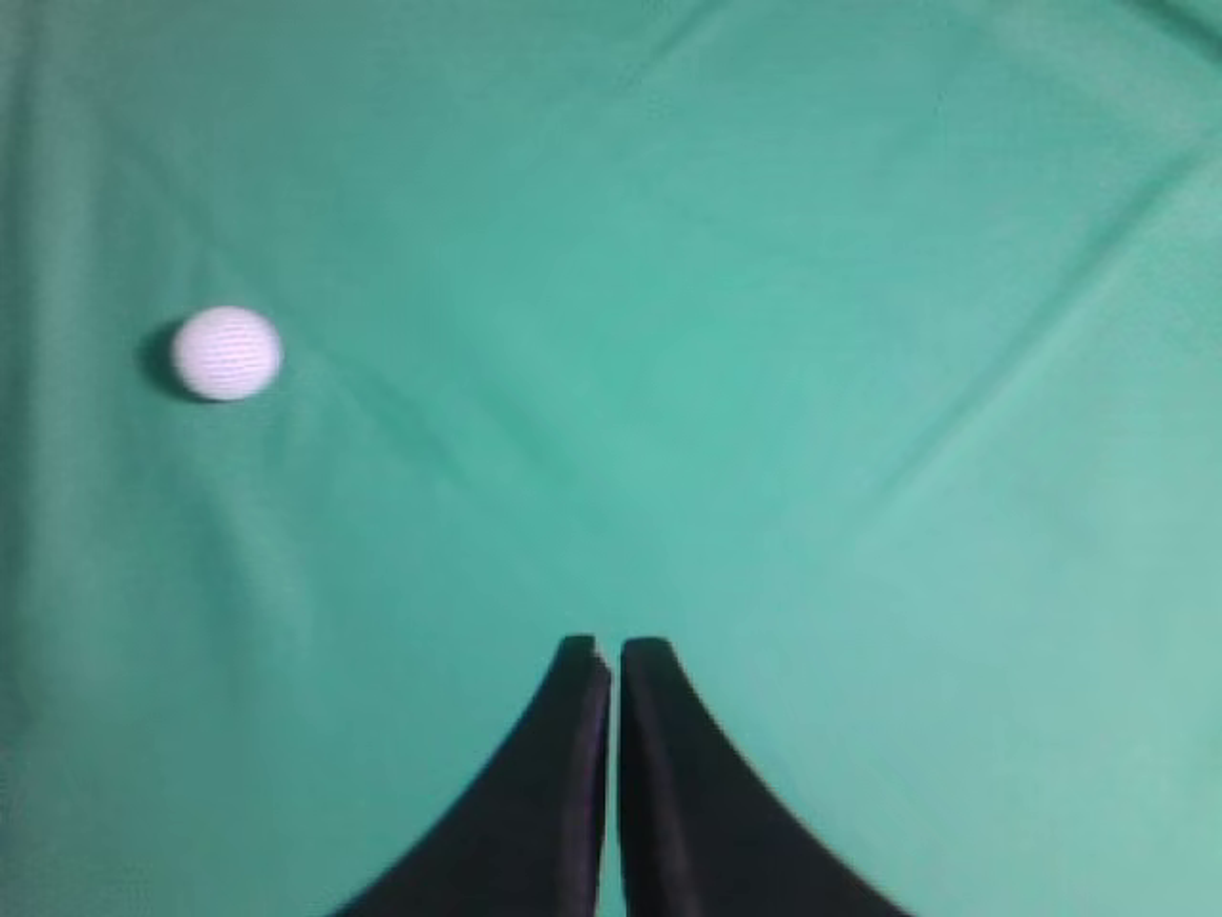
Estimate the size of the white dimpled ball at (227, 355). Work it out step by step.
Actual size ≈ 4.4 cm
Edge pixels: (227, 306), (227, 400)
Apparent size = 400 − 306 = 94 px
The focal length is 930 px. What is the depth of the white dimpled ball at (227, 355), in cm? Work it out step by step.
Distance = focal length × actual size ÷ apparent size = 930 × 4.4 ÷ 94 = 43.5 cm
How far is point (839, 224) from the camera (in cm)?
45.6
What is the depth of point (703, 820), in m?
0.076
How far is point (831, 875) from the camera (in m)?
0.069
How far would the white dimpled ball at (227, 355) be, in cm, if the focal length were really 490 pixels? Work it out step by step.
Distance = focal length × actual size ÷ apparent size = 490 × 4.4 ÷ 94 = 22.9 cm
